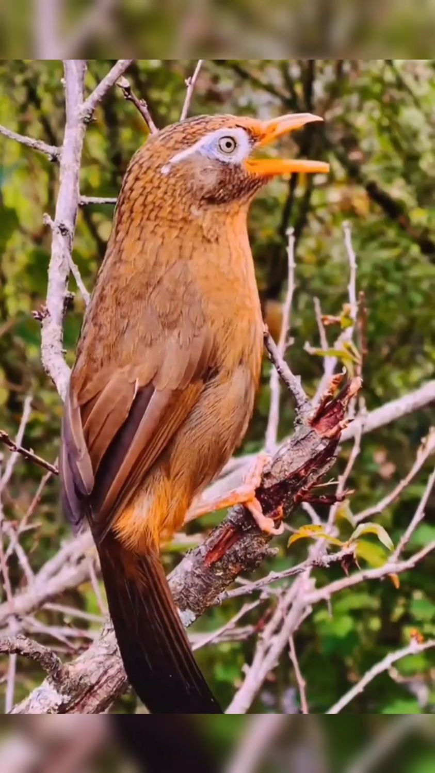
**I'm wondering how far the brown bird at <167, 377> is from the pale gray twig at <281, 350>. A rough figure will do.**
It comes to 83 millimeters.

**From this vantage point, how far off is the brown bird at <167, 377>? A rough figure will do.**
Around 481 millimeters.

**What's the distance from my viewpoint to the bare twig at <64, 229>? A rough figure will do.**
It's roughly 552 millimeters from the lens.

